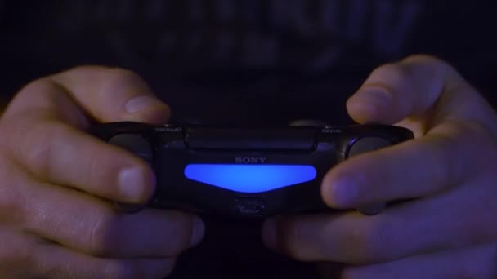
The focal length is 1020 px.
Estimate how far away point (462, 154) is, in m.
0.524
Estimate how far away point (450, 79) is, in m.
0.592
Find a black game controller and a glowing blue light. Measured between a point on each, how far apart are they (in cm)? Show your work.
Black game controller: pixel (246, 164), depth ≈ 48.2 cm
Glowing blue light: pixel (250, 175), depth ≈ 48.4 cm
Offset across the image ≈ 0.6 cm
Depth offset = 48.4 - 48.2 = 0.2 cm
Total distance = √(offset across the image² + depth offset²) = √(0.6² + 0.2²) = 0.6 cm
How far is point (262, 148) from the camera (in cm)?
48.2
